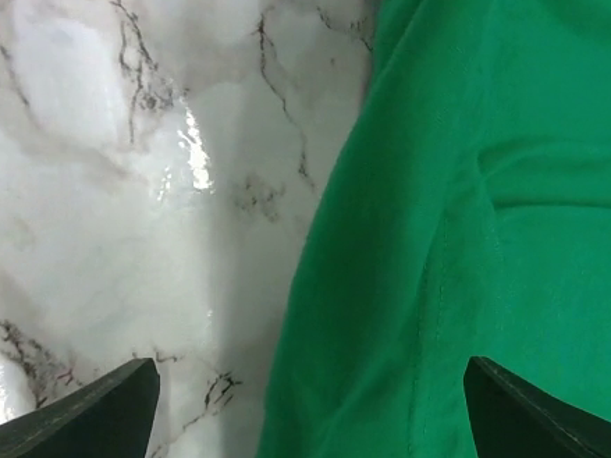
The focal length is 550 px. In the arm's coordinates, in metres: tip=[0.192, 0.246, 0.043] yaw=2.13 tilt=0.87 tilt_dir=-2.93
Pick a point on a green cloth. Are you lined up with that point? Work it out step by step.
Green cloth: at (547, 202)
Spot straight below the gripper: (308, 371)
Offset right in the image ≈ 0.101 m
Offset up in the image ≈ 0.051 m
Image right, in the arm's axes = (cos(yaw), sin(yaw)) = (cos(2.13), sin(2.13)) = (-0.531, 0.848)
Image up, in the arm's axes = (-sin(yaw), cos(yaw)) = (-0.848, -0.531)
Move = offset right × image right + offset up × image up = 0.101 × (-0.531, 0.848) + 0.051 × (-0.848, -0.531) = (-0.097, 0.059) m
New position = tip + move = (0.192, 0.246) + (-0.097, 0.059) = (0.095, 0.305) m
Distance to move = √((-0.097)² + 0.059²) = 0.114 m
Lined up (within 0.02 m)? 0.114 ≥ 0.02, so no
